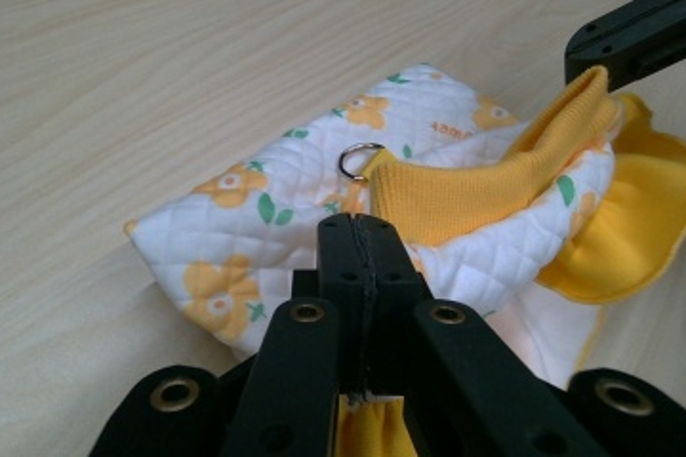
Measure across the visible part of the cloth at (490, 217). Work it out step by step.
Physical span ≈ 17.2 cm
Edges: (195, 188), (680, 237)
Apparent span = √((680 − 195)² + (237 − 188)²) = 487 px
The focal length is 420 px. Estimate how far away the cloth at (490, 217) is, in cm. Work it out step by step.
Depth = focal length × physical span / apparent span = 420 × 17.2 / 487 = 14.8 cm
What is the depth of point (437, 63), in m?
0.288
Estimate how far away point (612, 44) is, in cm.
15.1
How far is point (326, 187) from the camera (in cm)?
18.0
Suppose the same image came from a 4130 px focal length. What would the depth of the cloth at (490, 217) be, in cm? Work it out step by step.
Depth = focal length × physical span / apparent span = 4130 × 17.2 / 487 = 145.9 cm
